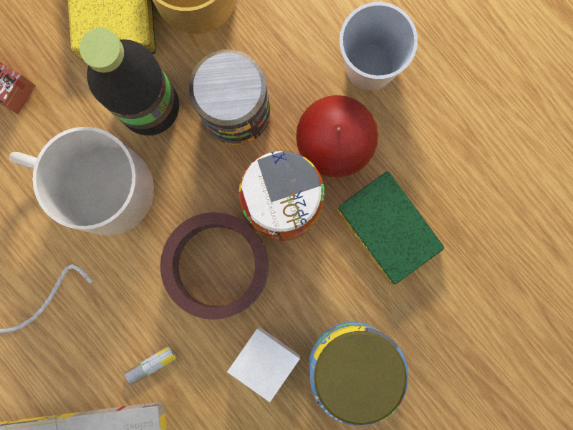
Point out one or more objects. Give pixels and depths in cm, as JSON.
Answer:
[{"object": "jar", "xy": [281, 195], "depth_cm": 82.2}, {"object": "can", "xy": [230, 96], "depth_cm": 82.7}]

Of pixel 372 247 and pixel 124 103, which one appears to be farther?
pixel 372 247

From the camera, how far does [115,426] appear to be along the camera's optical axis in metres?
0.893

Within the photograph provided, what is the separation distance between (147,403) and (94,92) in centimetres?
30.6

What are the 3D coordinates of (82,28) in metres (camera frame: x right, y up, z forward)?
(-0.192, 0.176, 0.916)

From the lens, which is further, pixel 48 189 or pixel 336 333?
pixel 48 189

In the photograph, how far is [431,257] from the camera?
0.905 metres

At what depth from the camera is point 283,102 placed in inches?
37.36

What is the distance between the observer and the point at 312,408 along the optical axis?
0.927m

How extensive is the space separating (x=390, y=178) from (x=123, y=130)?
0.264m

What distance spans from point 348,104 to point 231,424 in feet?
1.056

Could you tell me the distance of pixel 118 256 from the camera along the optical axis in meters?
0.941

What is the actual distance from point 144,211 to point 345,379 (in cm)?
26.3

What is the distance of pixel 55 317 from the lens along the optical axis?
3.076 feet

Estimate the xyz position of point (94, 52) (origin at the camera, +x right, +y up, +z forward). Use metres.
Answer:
(-0.142, 0.120, 0.720)

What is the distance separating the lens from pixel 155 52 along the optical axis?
3.132ft

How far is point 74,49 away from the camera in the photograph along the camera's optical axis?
36.04 inches

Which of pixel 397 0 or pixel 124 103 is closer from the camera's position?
pixel 124 103
